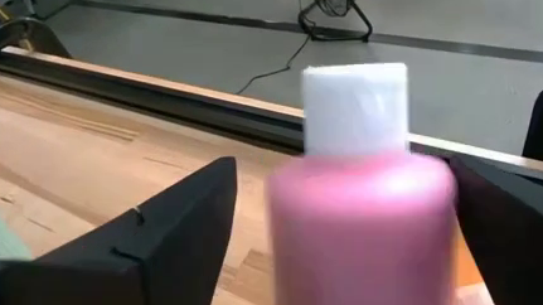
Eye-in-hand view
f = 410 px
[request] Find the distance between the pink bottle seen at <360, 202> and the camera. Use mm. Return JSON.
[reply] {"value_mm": 80}
